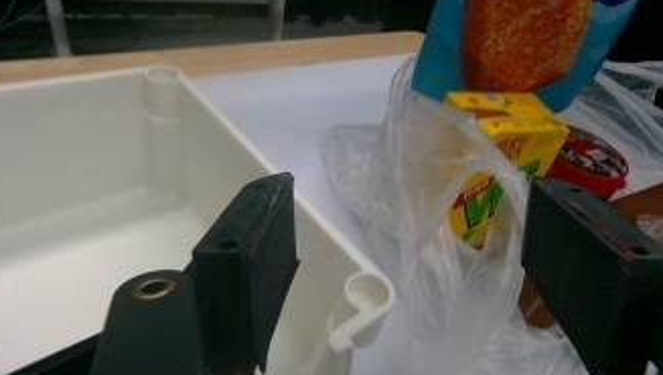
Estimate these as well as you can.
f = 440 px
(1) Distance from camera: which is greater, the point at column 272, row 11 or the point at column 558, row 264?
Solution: The point at column 272, row 11 is the more distant one.
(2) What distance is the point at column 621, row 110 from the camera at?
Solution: About 35.3 cm from the camera.
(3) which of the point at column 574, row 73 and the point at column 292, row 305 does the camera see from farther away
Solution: My answer is the point at column 574, row 73.
